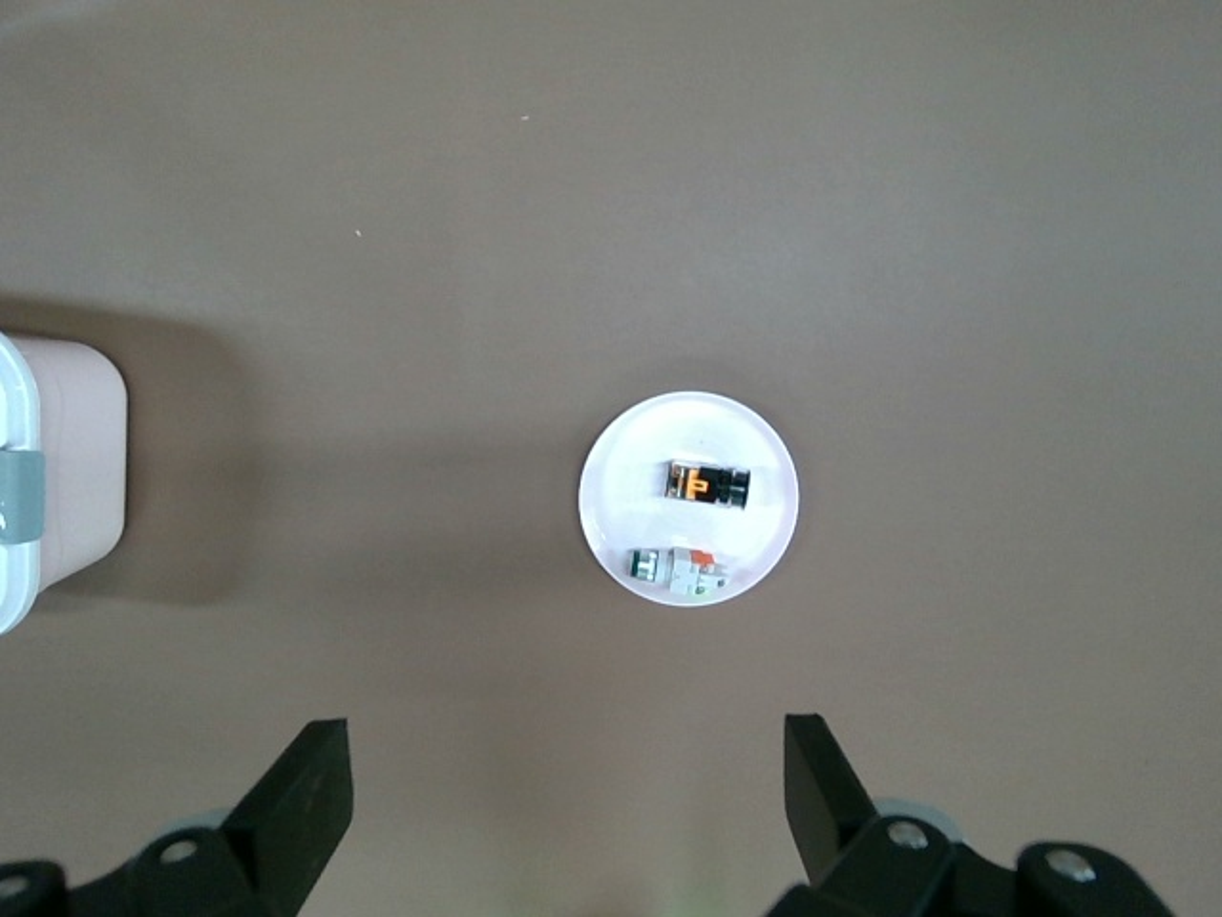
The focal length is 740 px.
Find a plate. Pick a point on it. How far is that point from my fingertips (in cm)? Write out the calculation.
Where the fingertips would meet: at (566, 730), depth: about 16.4 cm
Plate: at (697, 428), depth: about 62.9 cm
Ahead = object depth - fingertip depth = 62.9 - 16.4 = 46.5 cm
Right of the fingertips: about 8.1 cm
Down from the fingertips: about -8.8 cm
Straight-line distance = sqrt(ahead^2 + right^2 + down^2) = sqrt(46.5^2 + 8.1^2 + (-8.8)^2) = 48.0 cm
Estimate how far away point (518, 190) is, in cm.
60.6
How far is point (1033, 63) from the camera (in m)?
0.576
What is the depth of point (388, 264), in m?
0.619
